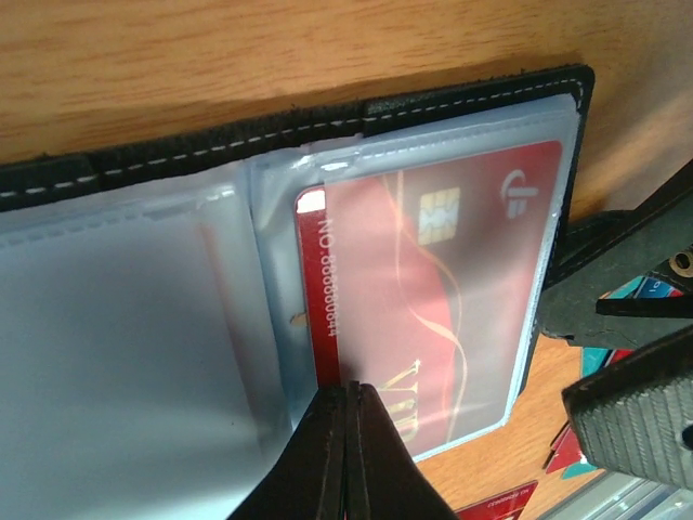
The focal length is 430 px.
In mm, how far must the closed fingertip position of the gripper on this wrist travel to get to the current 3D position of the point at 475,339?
35

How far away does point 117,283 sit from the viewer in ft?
0.210

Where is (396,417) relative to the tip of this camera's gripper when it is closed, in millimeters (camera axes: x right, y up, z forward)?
(13, -7, 11)

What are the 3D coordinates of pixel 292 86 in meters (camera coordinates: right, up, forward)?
(-0.008, 0.027, 0.068)

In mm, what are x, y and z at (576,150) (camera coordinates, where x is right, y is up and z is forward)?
(55, 25, 100)

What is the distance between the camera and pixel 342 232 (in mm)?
74

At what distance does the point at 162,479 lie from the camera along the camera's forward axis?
88 mm

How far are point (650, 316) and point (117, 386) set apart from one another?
119mm

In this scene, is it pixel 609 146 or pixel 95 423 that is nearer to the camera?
pixel 95 423

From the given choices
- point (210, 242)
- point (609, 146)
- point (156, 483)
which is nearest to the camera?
point (210, 242)

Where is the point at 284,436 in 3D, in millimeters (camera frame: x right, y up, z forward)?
(-14, -41, 97)

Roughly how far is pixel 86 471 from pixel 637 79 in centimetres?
14.9

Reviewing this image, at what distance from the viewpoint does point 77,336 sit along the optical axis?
0.215 ft

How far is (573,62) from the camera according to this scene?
0.092 m

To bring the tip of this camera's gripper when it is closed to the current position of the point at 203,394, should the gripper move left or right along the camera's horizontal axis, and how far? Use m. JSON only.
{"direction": "left", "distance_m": 0.028}

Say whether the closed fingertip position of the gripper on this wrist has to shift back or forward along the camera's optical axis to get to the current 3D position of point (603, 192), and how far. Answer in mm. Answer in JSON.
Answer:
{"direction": "forward", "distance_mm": 23}

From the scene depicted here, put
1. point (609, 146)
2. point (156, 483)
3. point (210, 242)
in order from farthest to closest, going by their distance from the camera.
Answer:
1. point (609, 146)
2. point (156, 483)
3. point (210, 242)

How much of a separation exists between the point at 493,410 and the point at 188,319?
9.1 centimetres

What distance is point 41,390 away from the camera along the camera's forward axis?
0.220 ft

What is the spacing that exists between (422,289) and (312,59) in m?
0.048

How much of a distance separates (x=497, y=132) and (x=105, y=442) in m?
0.092

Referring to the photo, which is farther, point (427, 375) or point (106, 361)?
point (427, 375)

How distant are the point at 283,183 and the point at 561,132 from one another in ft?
0.186

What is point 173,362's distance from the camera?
7.5cm

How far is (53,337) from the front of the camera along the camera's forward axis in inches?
2.52

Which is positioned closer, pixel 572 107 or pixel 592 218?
pixel 572 107

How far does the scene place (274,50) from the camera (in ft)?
0.211
